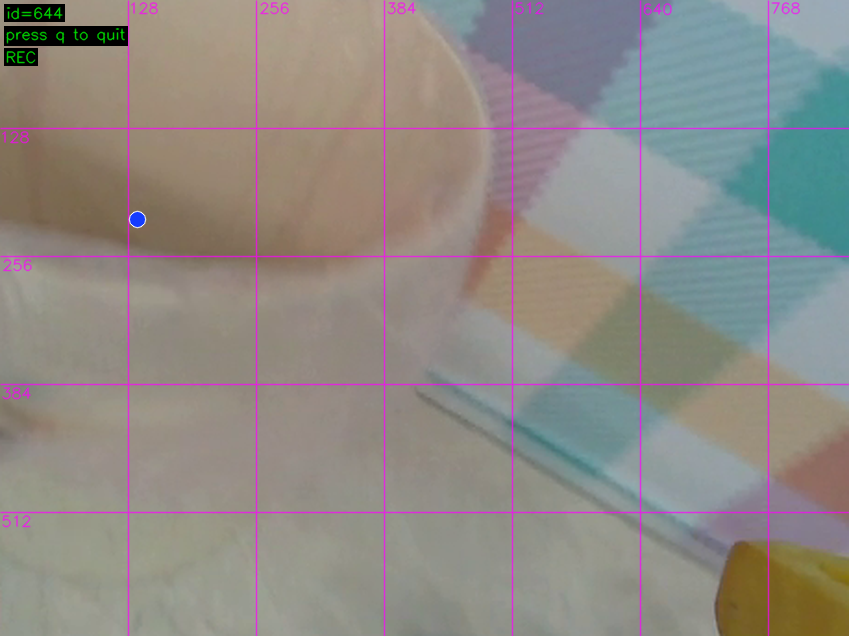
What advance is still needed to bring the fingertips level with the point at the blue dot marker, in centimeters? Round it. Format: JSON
{"result_cm": 40}
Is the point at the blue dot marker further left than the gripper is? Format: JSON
{"result": true}
